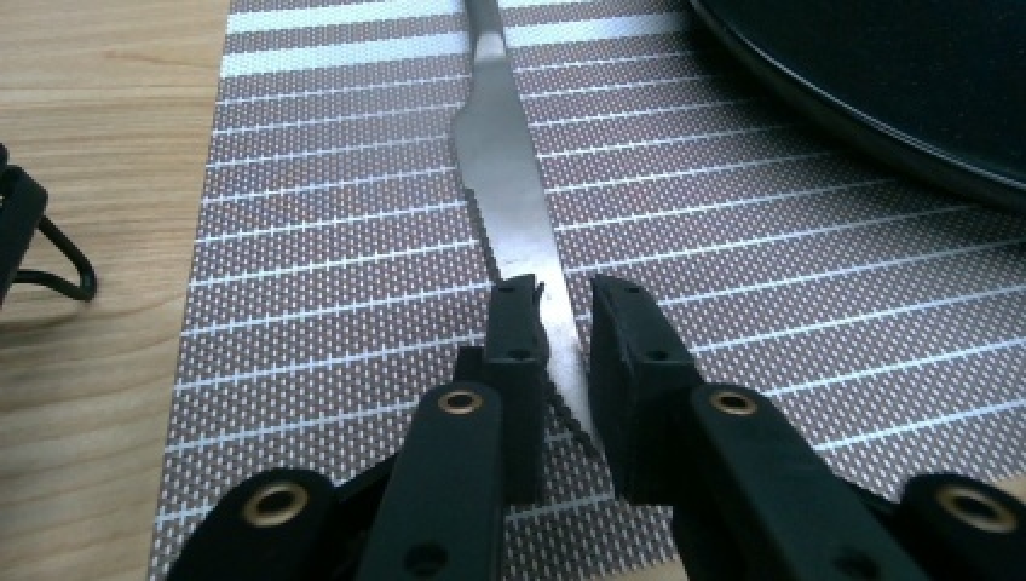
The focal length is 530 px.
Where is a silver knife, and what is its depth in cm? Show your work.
Position in the image: (497, 160)
Edges: (484, 235), (548, 220)
Apparent size = √((548 - 484)² + (235 - 220)²) = 66 px
True size ≈ 1.7 cm
Depth = focal length × true size / apparent size = 530 × 1.7 / 66 = 13.7 cm
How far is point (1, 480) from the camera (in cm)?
9.8
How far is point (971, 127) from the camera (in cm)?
14.4
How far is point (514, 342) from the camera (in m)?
0.08
